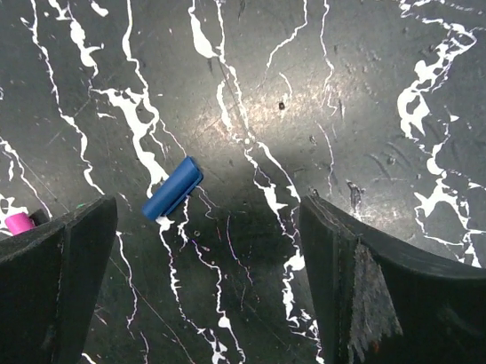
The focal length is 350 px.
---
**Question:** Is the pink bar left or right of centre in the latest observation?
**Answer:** left

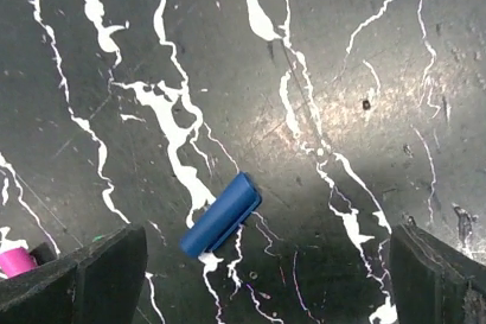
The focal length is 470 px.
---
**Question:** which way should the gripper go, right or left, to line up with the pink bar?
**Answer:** left

